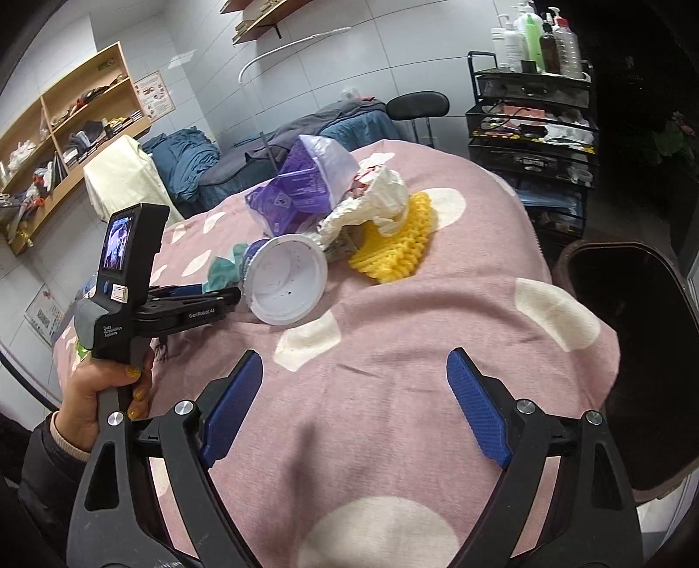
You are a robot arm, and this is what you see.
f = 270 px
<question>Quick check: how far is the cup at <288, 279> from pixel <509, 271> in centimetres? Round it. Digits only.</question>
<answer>22</answer>
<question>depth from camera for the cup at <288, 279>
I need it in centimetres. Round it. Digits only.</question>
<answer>28</answer>
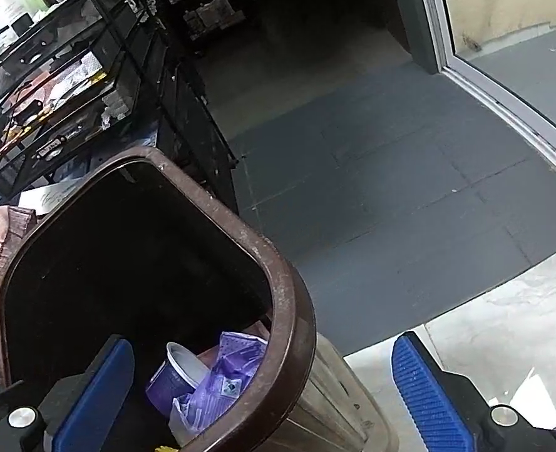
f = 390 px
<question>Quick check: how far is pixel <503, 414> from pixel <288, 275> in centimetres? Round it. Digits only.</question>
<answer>12</answer>
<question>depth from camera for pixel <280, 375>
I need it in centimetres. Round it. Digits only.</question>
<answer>15</answer>
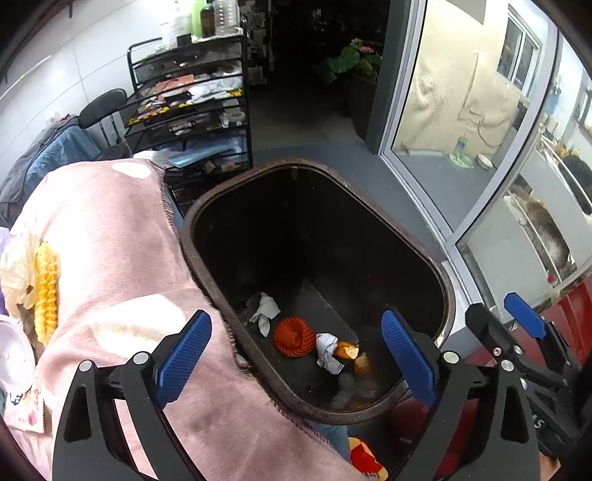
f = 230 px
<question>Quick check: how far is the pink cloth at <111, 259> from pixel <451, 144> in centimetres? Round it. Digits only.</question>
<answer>209</answer>
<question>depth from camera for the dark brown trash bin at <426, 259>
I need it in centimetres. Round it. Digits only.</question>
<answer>22</answer>
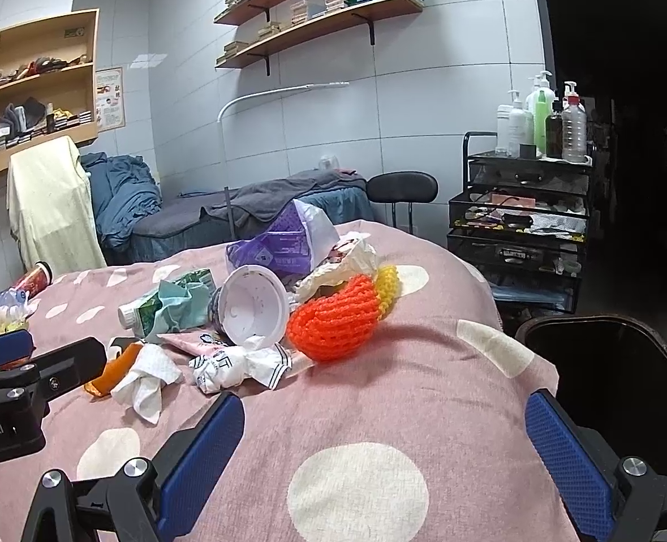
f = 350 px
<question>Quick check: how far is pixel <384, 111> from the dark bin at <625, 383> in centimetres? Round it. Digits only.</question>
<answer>141</answer>
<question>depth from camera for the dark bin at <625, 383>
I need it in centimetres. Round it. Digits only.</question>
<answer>33</answer>
